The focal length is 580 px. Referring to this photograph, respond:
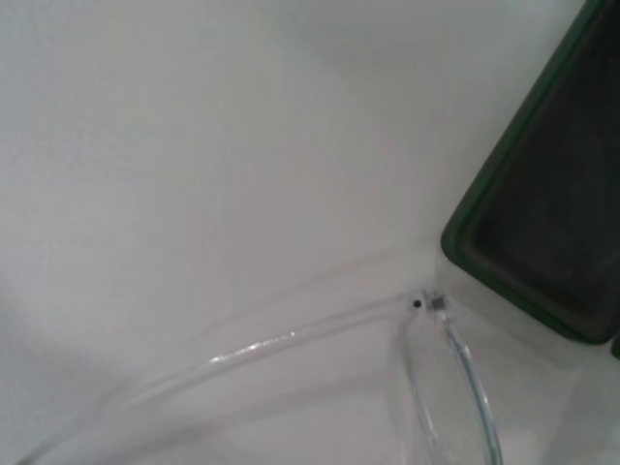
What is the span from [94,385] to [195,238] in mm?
59

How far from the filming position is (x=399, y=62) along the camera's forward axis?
221mm

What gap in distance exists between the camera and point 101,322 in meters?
0.199

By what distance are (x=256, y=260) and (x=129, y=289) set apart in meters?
0.044

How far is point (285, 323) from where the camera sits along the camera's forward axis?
0.682 ft

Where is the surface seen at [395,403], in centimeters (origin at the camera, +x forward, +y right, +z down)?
(21.2, 2.8, 6.1)

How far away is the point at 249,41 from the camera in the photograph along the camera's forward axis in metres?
0.212

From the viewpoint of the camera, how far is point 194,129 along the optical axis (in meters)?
0.207

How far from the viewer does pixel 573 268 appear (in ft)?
0.683

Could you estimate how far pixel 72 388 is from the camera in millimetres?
196

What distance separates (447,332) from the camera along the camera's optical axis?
21.5 cm

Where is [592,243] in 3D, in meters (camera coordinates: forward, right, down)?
(0.209, 0.097, 0.003)

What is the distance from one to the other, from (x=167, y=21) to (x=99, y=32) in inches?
0.91

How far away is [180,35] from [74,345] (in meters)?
0.113
